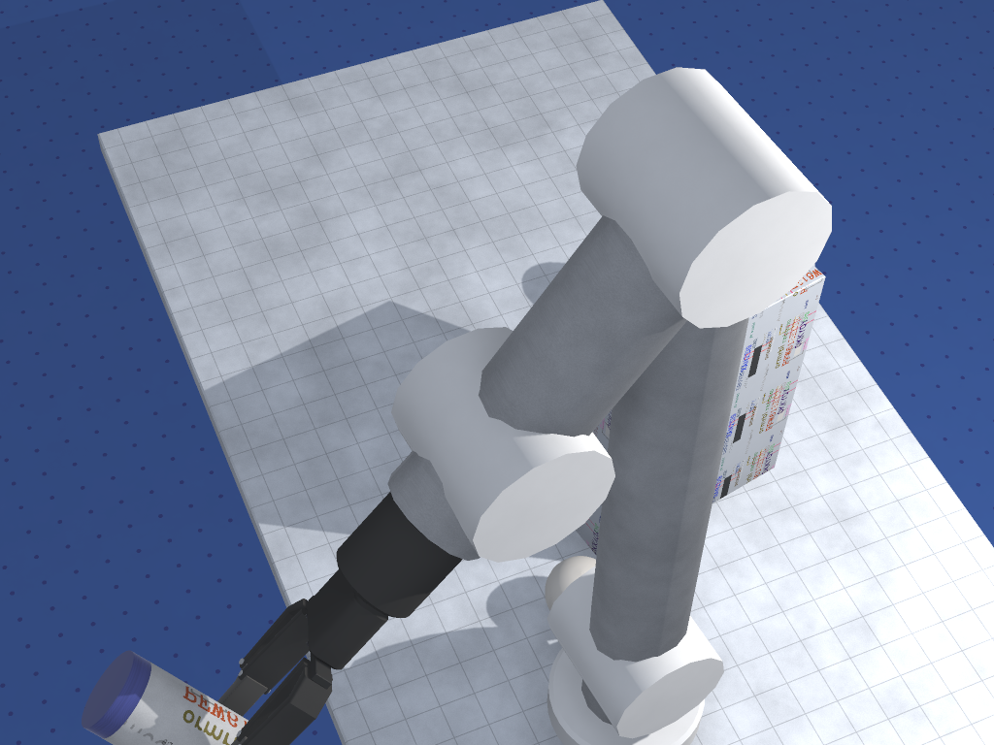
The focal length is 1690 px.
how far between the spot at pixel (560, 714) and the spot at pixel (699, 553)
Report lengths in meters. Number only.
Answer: 0.27
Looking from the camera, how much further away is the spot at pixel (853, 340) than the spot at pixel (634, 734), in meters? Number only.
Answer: 1.32
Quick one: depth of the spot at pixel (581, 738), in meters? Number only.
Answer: 1.48
